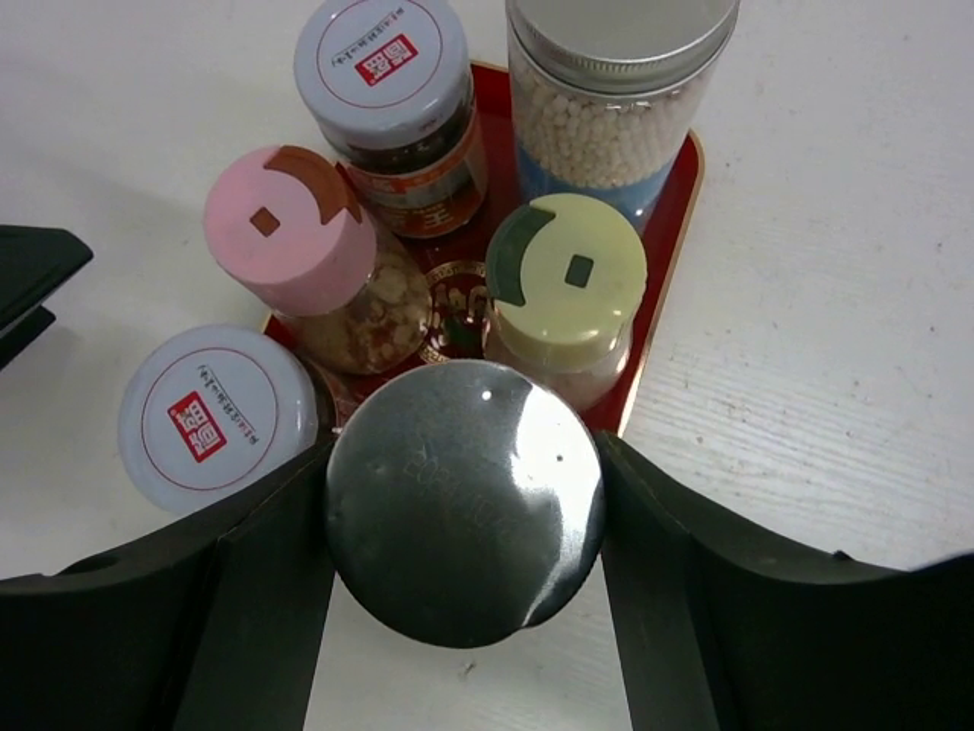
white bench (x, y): [824, 303]
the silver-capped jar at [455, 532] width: 0.05m
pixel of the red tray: [674, 198]
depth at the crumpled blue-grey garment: crumpled blue-grey garment not visible
